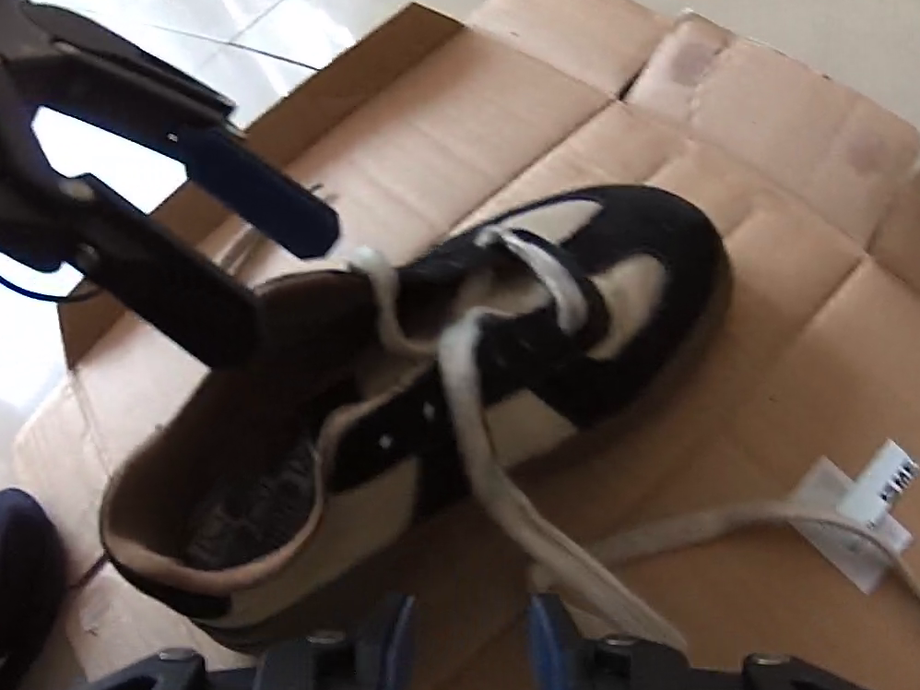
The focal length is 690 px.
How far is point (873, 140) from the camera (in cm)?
24.7
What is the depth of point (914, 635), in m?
0.200
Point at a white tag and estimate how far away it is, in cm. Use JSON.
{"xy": [864, 497], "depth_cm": 22.3}
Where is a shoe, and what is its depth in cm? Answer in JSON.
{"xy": [393, 394], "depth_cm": 17.1}
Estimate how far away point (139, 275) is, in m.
0.122
